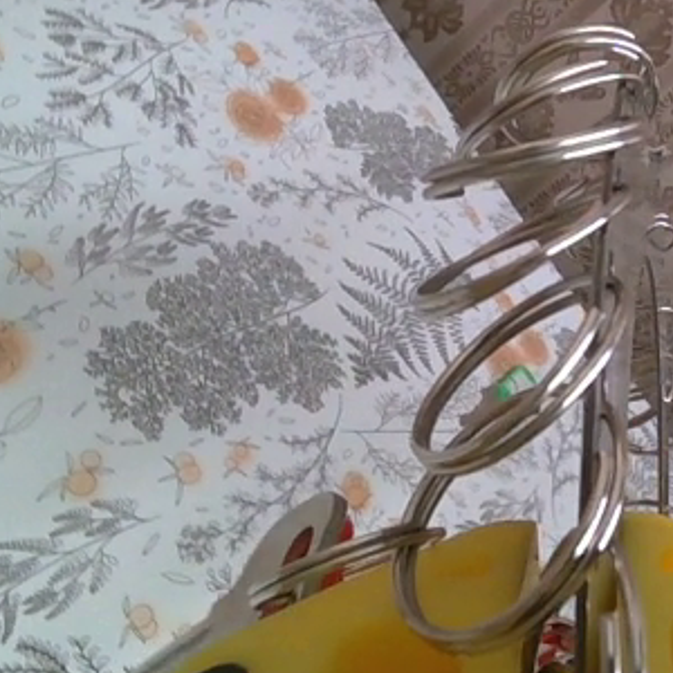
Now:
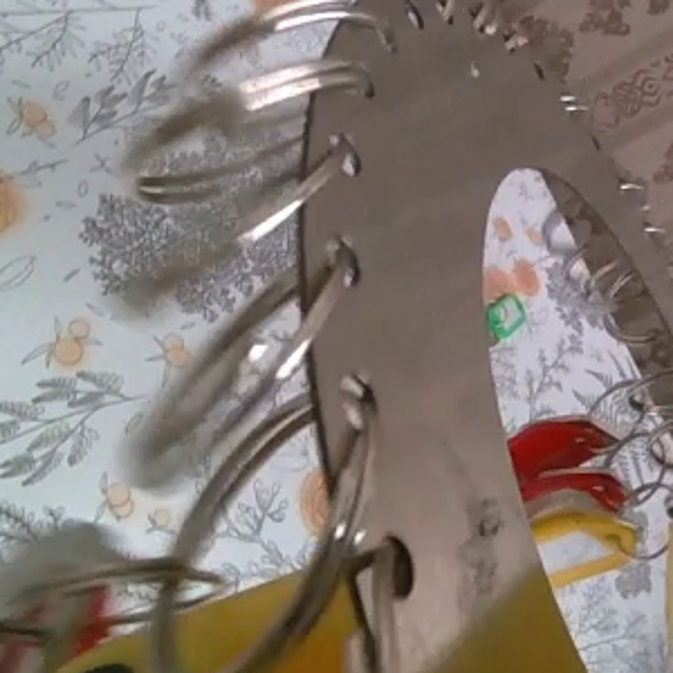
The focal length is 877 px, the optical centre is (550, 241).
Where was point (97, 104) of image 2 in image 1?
[91, 242]
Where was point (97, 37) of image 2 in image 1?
[86, 179]
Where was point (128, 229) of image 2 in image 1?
[131, 357]
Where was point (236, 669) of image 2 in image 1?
on the gripper
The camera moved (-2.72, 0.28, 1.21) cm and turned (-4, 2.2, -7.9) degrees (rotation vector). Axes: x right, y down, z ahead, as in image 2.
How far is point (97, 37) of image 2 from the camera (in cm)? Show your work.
Same point in image 1: (86, 179)
Lens distortion: small
Without the rotation = (86, 179) rotated by (4, -2.2, 7.9) degrees = (55, 47)
Shift in x = 55 - 97 = -42 px
Pixels from centre = 55 - 550 = -495 px
Depth = (focal length * move right - pixels from centre * move ahead) / shift = (877 * (-2.72) - (-495) * 1.21) / (-42) = (-2385.44 - (-598.95)) / (-42) = -1786.49 / (-42) = 42.5 cm
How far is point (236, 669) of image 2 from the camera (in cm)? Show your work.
Same point in image 1: it moves with the camera, so can't triangulate
Depth ≈ 6.4 cm
